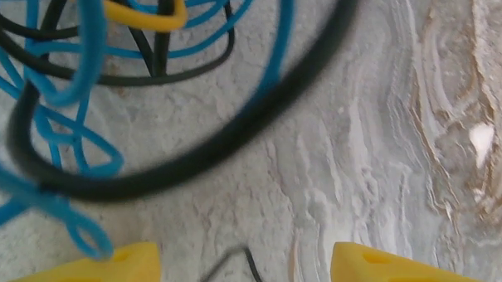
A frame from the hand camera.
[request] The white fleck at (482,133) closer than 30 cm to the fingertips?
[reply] Yes
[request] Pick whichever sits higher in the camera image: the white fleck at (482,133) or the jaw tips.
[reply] The white fleck at (482,133)
